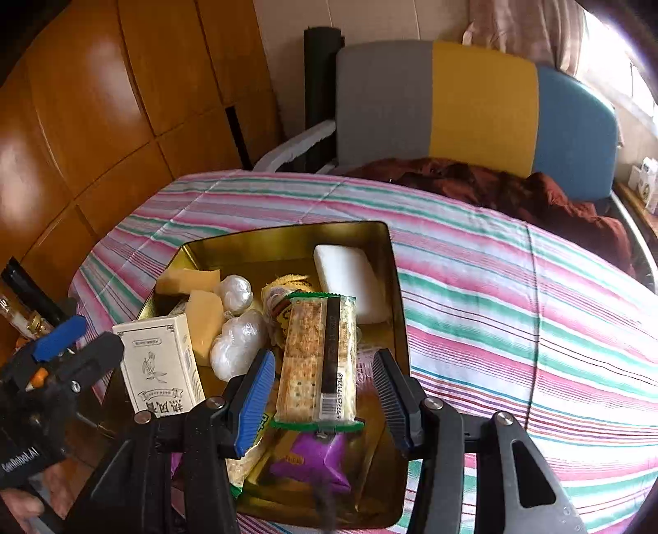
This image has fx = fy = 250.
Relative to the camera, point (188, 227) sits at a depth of 44.9 centimetres.
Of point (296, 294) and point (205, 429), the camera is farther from point (296, 294).
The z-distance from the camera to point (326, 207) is 39.9 centimetres.
